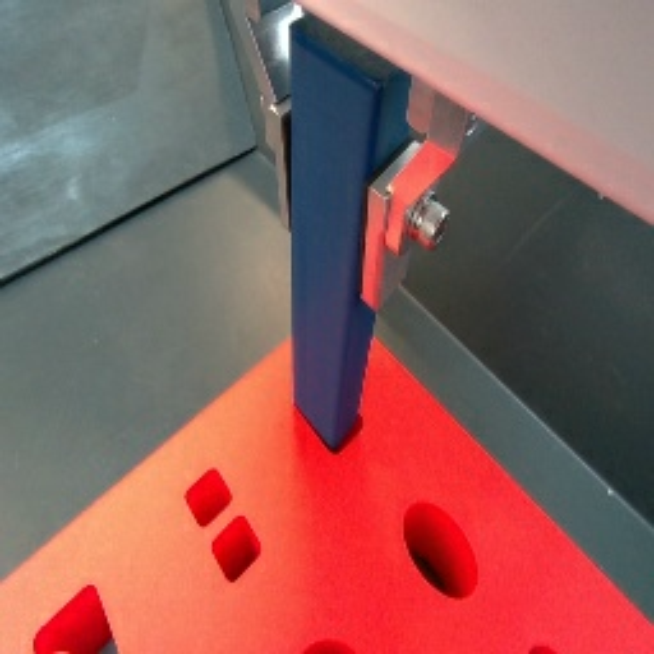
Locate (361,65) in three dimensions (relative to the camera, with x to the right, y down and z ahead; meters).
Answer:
(0.011, -0.050, 0.102)

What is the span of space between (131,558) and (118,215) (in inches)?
10.91

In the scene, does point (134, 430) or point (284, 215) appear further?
point (134, 430)

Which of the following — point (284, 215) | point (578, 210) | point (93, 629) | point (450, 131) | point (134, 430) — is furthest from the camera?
point (134, 430)

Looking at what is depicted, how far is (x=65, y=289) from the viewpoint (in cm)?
33.8

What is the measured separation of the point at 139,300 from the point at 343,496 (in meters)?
0.226

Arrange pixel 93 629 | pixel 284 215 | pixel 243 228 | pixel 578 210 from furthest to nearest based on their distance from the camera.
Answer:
pixel 243 228
pixel 578 210
pixel 93 629
pixel 284 215

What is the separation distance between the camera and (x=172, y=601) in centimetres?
17.1

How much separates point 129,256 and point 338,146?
30.2 centimetres

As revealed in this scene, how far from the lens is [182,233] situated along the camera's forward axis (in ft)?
1.229

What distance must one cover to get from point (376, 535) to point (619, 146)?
15.7cm

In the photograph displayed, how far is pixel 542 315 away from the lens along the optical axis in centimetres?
25.7

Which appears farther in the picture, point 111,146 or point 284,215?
point 111,146

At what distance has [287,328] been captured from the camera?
0.315m

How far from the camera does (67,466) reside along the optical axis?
0.256 m

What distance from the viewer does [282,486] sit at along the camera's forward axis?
19.7 cm

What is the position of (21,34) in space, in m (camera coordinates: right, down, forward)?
(-0.266, -0.196, 0.354)

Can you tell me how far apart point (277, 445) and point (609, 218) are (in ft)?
0.672

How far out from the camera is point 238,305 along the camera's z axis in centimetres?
32.7

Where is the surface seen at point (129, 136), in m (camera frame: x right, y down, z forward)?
(-0.187, -0.140, 0.388)

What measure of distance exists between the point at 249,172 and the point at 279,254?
10.7 centimetres

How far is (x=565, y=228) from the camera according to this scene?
0.237m

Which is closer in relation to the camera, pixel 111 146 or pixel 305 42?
pixel 305 42
